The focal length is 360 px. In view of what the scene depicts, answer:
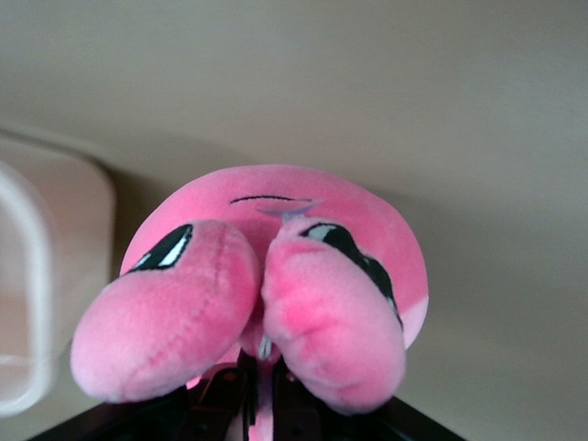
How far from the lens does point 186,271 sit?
0.314 feet

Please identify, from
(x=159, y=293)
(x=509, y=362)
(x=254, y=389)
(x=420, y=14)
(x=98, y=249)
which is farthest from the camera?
(x=509, y=362)

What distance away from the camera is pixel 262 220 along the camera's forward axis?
14.4cm

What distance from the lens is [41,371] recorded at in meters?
0.291

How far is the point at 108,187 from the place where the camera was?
366mm

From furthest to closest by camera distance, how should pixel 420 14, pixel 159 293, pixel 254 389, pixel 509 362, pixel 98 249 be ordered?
1. pixel 509 362
2. pixel 98 249
3. pixel 420 14
4. pixel 254 389
5. pixel 159 293

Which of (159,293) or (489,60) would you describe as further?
(489,60)

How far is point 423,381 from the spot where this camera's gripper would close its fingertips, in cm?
36.0

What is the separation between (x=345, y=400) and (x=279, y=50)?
1.033 feet

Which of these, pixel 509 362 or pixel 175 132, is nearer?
pixel 175 132

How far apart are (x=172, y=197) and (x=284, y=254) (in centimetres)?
9.0

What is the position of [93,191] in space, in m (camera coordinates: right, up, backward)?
(-0.191, 0.029, -0.332)

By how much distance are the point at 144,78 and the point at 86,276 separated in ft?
0.643

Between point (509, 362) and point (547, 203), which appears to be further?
point (509, 362)

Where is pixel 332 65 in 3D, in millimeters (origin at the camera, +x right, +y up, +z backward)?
(33, 145, -329)

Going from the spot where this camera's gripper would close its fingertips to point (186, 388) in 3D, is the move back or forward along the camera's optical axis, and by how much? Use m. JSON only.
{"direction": "back", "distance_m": 0.049}

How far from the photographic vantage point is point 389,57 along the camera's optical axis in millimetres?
324

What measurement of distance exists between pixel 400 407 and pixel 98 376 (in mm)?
81

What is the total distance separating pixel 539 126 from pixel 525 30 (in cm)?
8.7

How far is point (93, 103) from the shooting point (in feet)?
1.157

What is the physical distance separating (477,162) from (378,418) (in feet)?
1.052

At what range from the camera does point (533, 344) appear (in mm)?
419

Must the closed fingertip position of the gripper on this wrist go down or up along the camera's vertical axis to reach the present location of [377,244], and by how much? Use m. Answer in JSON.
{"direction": "up", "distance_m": 0.049}

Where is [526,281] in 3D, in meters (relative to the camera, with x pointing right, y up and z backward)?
(0.257, -0.066, -0.392)

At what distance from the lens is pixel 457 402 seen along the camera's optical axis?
0.456 meters

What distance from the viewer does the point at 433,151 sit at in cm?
35.1

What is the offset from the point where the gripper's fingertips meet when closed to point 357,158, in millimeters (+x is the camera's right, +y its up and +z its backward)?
(73, 123, -194)
